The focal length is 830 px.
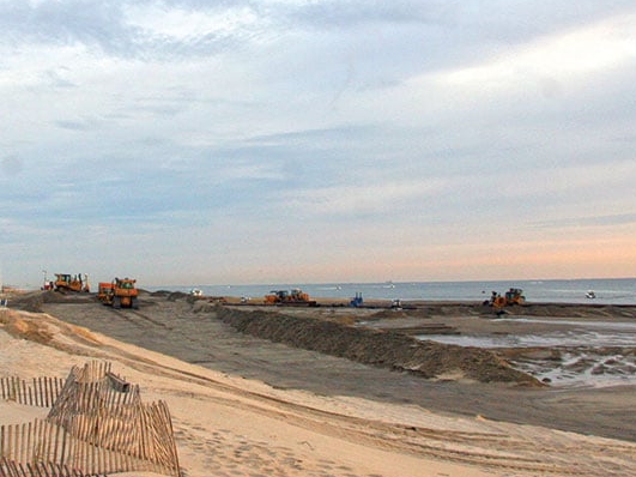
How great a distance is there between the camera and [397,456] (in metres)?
15.8

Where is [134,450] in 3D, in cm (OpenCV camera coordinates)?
(-245, 283, 1088)

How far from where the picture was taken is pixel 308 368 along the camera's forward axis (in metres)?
35.7

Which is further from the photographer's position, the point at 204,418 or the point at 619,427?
the point at 619,427

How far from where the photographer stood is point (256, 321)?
60.4 meters

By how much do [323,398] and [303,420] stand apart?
5.75 metres

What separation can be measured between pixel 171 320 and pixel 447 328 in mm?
23937

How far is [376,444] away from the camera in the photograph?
17.2 meters

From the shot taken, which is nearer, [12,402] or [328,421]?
[12,402]

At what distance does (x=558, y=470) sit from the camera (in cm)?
1574

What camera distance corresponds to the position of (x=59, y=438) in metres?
10.3

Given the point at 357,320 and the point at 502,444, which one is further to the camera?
the point at 357,320

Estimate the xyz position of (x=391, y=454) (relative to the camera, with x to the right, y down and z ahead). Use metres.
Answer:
(1.31, 4.04, 15.86)

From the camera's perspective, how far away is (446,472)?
568 inches

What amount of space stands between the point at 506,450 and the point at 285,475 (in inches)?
285

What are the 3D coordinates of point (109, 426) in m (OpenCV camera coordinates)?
(-2.77, 2.50, 10.78)

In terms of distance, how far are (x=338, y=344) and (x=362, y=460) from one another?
2929 cm

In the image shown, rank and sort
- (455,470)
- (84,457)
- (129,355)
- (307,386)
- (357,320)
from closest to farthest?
(84,457) < (455,470) < (307,386) < (129,355) < (357,320)

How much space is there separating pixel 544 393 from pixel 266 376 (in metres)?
9.87

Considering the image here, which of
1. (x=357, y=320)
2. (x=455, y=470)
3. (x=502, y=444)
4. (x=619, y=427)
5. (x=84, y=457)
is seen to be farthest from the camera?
(x=357, y=320)

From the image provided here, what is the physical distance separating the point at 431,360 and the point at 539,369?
4339mm

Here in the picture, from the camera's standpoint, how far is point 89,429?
10.5 meters

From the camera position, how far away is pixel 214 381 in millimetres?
27375
